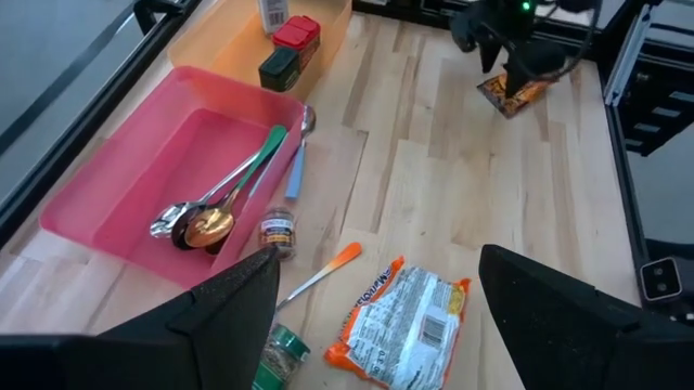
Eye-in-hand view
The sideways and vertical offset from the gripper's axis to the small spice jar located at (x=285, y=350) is 70 mm to the left and 185 mm down.
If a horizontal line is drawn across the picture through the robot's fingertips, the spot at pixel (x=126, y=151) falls above it.
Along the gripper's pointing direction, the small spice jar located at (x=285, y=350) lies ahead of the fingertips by 157 mm.
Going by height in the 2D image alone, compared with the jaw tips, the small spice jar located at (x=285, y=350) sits lower.
